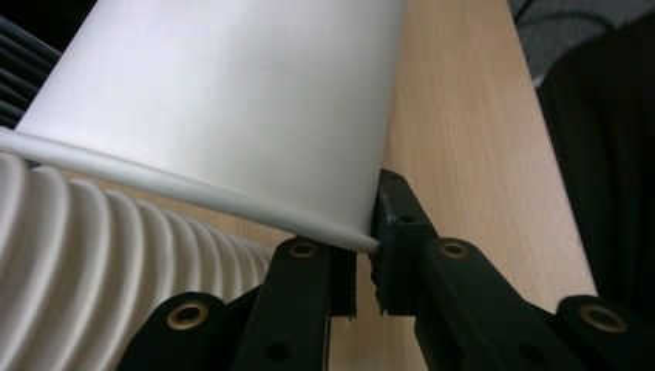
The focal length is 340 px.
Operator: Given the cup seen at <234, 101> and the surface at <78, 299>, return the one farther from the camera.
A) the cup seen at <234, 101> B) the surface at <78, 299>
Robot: B
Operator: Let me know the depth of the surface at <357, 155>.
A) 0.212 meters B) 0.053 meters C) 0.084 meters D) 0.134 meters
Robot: C
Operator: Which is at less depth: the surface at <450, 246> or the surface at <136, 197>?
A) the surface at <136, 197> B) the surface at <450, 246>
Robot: B
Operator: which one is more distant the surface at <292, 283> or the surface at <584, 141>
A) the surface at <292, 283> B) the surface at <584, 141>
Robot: B
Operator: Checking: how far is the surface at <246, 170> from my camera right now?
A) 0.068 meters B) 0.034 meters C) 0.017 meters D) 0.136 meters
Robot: A
